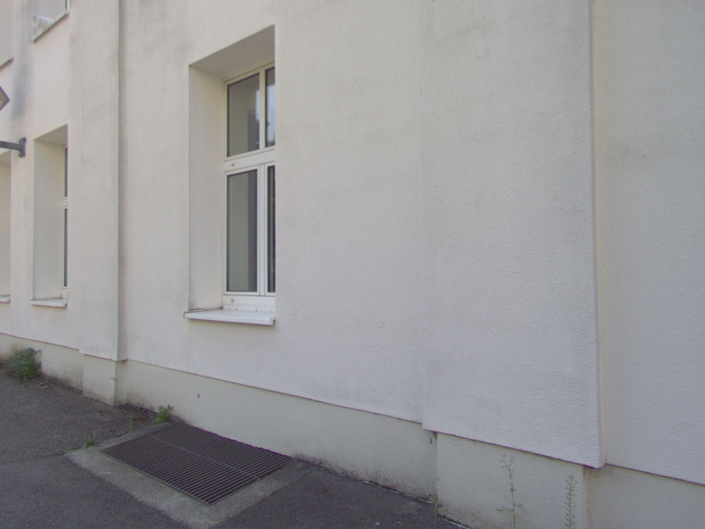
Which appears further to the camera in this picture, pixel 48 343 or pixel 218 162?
pixel 48 343

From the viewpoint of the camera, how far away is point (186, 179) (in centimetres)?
436

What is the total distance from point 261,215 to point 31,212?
14.5ft

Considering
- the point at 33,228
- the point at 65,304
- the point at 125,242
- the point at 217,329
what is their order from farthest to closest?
1. the point at 33,228
2. the point at 65,304
3. the point at 125,242
4. the point at 217,329

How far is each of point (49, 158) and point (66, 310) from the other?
2163 millimetres

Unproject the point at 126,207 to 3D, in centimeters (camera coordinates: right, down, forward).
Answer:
(-239, -58, 501)

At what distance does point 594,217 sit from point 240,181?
10.3 feet

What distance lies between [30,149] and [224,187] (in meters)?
3.94

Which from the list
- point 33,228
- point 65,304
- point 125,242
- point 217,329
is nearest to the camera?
point 217,329

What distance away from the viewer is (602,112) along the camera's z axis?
230 centimetres

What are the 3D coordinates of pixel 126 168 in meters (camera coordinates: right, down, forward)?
(-2.39, -0.99, 5.02)

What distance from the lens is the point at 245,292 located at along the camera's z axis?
4917 millimetres

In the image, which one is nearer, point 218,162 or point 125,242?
point 218,162

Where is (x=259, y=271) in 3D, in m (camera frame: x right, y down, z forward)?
(-0.84, 0.06, 4.32)

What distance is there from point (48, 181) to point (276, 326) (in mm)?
4862

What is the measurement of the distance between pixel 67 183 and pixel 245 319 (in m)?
3.29

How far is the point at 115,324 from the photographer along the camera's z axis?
491cm

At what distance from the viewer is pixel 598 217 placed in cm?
231

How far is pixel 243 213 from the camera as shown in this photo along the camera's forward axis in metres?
5.01

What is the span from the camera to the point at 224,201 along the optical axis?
4.67 metres

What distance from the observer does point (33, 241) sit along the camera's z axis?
21.6 feet

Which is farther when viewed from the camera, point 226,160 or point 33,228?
point 33,228

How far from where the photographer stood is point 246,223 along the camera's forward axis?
4.97 metres
